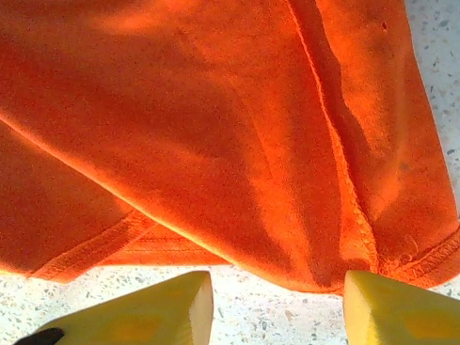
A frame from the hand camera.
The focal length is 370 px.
**What's the distance to the hem near 436,256 from the camera position in cm? Round it.**
15

**Left or right of the claw is the hem near 436,256?**
right

